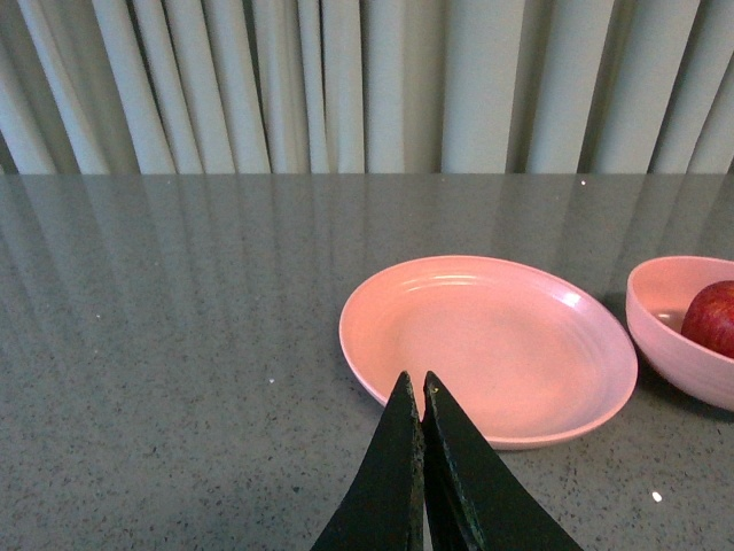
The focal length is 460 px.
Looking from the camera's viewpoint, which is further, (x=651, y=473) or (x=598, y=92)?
(x=598, y=92)

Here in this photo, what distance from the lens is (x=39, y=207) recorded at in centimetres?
57.2

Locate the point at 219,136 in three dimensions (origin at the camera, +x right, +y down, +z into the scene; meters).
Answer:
(-0.209, -0.206, 0.645)

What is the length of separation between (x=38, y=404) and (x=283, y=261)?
230 millimetres

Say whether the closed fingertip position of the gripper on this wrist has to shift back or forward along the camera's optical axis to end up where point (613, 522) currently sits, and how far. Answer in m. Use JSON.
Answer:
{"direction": "forward", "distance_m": 0.122}

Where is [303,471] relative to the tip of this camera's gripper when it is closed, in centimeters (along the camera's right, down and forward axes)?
(-4.3, 8.1, 14.5)

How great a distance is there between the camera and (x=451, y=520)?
0.069 metres

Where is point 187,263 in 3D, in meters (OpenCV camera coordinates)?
(-0.177, -0.018, 0.450)

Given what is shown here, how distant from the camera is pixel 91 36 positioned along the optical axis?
1.932ft

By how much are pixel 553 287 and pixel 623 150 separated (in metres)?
0.422

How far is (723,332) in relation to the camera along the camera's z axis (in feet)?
0.903

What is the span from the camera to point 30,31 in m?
0.567

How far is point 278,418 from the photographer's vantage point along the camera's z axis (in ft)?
0.914

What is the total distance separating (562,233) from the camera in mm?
515

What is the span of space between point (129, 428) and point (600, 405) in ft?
0.914

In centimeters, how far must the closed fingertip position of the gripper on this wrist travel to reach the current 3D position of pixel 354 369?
17.8

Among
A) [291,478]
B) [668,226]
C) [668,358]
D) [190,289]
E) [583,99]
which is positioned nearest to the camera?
[291,478]

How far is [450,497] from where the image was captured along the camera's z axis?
69mm

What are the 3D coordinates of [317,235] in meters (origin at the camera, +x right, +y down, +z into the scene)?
(-0.055, -0.051, 0.504)

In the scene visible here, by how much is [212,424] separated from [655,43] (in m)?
0.674

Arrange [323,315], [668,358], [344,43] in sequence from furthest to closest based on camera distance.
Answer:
[344,43]
[323,315]
[668,358]

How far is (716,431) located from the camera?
273 mm

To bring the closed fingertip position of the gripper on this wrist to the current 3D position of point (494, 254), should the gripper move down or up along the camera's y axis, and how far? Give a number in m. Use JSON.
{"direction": "up", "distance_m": 0.050}

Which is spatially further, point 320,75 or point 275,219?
point 320,75

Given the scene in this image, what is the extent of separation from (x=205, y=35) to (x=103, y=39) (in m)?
0.137

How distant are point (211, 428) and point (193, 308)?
0.456 ft
